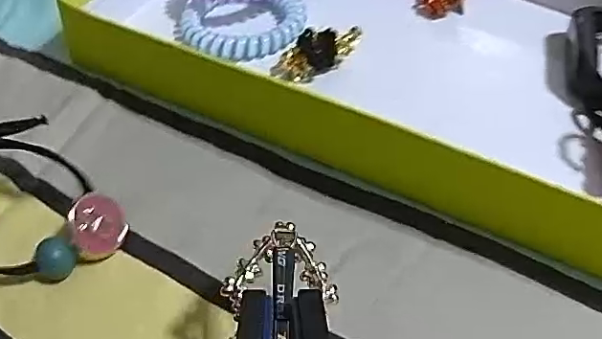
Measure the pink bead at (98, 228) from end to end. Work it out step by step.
True size ≈ 2.0 cm
Opposite edges: (82, 196), (111, 253)
Size in pixels = √((111 - 82)² + (253 - 196)²) = 64 px
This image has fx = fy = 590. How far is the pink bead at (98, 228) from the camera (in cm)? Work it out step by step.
Distance = focal length · true size / size in pixels = 590 · 2.0 / 64 = 18.4 cm
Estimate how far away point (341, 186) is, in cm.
19.7
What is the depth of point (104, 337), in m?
0.161
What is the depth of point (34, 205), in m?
0.197
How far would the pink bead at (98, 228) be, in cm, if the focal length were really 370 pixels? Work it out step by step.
Distance = focal length · true size / size in pixels = 370 · 2.0 / 64 = 11.6 cm
